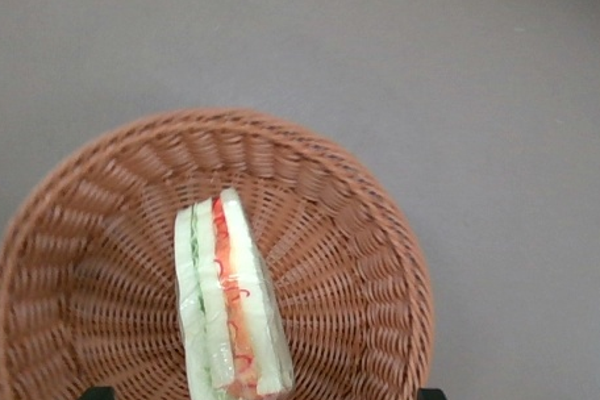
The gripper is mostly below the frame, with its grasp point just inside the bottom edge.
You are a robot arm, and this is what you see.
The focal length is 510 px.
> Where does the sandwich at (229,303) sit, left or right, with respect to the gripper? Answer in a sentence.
In the photo, the sandwich at (229,303) is found to the left of the gripper.
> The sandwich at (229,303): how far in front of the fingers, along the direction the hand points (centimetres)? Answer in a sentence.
Only counting the approach direction, the sandwich at (229,303) is forward of the fingertip plane by 13 cm.
